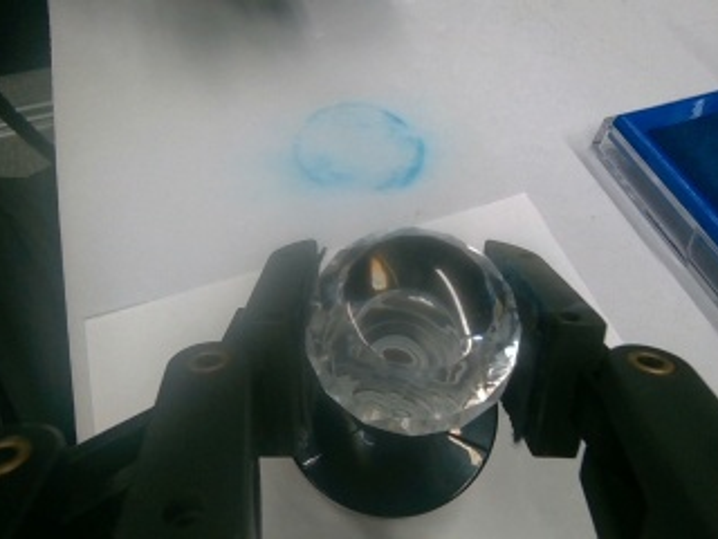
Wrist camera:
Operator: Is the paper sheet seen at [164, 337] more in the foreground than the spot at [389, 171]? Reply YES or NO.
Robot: YES.
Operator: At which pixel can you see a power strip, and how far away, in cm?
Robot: I don't see the power strip anywhere in the frame.
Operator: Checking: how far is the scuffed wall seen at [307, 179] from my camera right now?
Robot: This photo doesn't show any scuffed wall.
